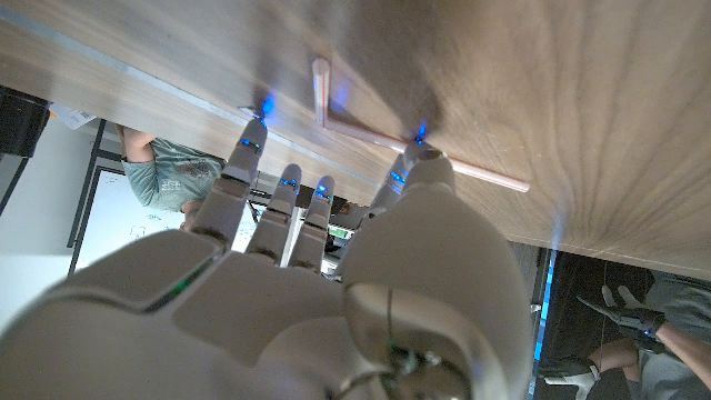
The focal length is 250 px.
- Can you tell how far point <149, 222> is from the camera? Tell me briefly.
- The camera is 159 centimeters from point <149, 222>.
